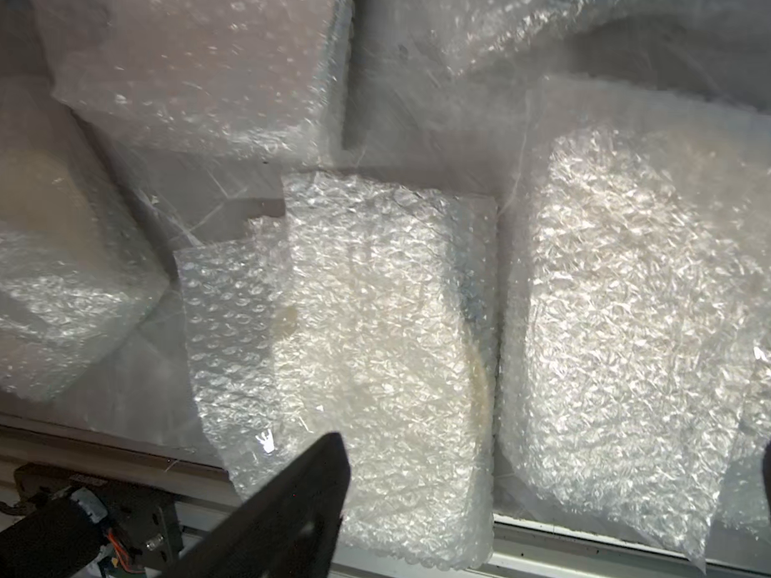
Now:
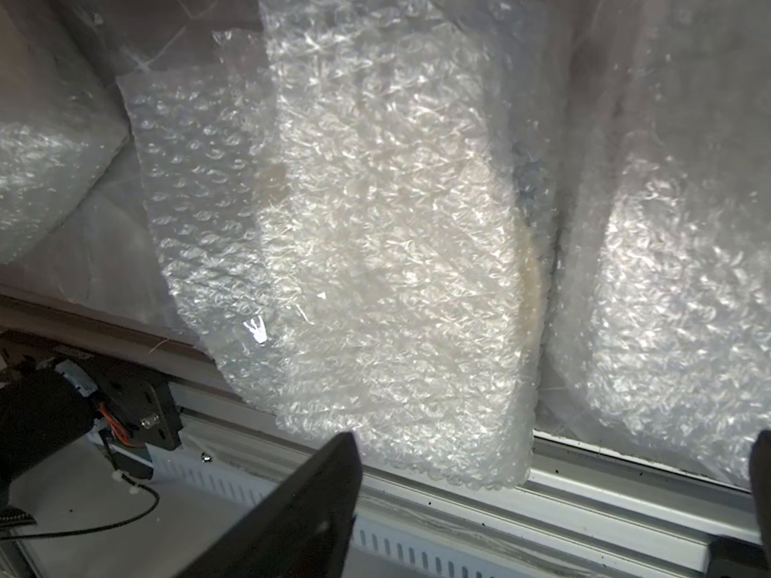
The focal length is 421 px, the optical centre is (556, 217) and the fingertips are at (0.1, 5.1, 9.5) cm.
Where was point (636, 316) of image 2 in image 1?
[551, 406]
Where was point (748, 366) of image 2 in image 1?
[633, 438]
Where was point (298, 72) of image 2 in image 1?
[309, 251]
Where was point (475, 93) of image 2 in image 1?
[429, 256]
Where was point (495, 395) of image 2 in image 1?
[457, 482]
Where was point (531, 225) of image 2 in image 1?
[476, 342]
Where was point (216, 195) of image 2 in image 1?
[240, 334]
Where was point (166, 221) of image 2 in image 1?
[200, 357]
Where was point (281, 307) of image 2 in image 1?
[287, 420]
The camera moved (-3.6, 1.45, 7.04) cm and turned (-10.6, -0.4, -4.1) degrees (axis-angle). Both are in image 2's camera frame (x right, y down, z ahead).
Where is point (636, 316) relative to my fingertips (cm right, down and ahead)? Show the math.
Match in image 1: (551, 406)
Lens distortion: small
Corrected for the turn = (551, 406) rotated by (10.6, 0.4, 4.1) degrees = (544, 318)
Disparity in x = 544 − 636 = -92 px
Pixels from centre = 544 − 556 = -12 px
Depth = (focal length × move right − pixels from centre × move ahead) / disparity = (421 × (-3.6) − (-12) × 7.04) / (-92) = (-1515.6 − (-84.48)) / (-92) = -1431.12 / (-92) = 15.6 cm
Right of the camera ≈ 3.0 cm
Down from the camera ≈ 3.4 cm
Offset = (right, down, depth) − fingertips = (3.0, 3.4, 15.6) − (0.1, 5.1, 9.5) = (2.9, -1.7, 6.1) cm
Between the fingers? no
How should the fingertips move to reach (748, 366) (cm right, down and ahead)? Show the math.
Match in image 1: (633, 438)
Lens distortion: small
Corrected for the turn = (633, 438) rotated by (10.6, 0.4, 4.1) degrees = (618, 351)
Disparity in x = 618 − 748 = -130 px
Pixels from centre = 618 − 556 = 62 px
Depth = (focal length × move right − pixels from centre × move ahead) / disparity = (421 × (-3.6) − 62 × 7.04) / (-130) = (-1515.6 − 436.48) / (-130) = -1952.08 / (-130) = 15.0 cm
Right of the camera ≈ 6.9 cm
Down from the camera ≈ 5.0 cm
Offset = (right, down, depth) − fingertips = (6.9, 5.0, 15.0) − (0.1, 5.1, 9.5) = (6.8, -0.1, 5.5) cm
Between the fingers? no
